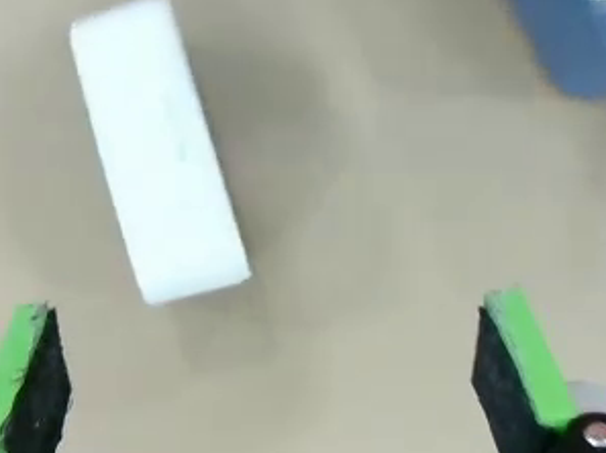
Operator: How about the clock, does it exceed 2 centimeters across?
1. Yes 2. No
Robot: 1
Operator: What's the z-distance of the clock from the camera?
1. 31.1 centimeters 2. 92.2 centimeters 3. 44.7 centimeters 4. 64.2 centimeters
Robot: 1
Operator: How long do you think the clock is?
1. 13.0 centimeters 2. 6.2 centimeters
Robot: 1
